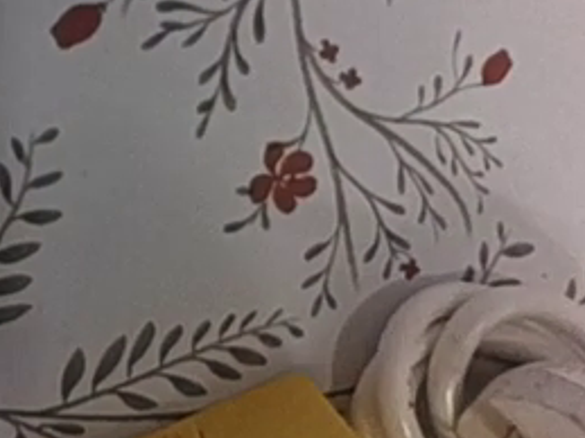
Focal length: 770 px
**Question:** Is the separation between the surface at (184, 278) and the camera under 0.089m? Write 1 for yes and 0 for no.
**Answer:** 0

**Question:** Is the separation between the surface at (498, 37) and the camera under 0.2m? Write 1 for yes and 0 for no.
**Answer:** 1

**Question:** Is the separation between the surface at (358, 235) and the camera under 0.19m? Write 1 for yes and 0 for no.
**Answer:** 1

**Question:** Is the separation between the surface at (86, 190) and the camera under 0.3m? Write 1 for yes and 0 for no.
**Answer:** 1

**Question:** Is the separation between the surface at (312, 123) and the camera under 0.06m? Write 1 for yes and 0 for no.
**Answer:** 0

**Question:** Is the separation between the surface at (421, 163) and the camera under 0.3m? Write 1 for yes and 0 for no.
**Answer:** 1

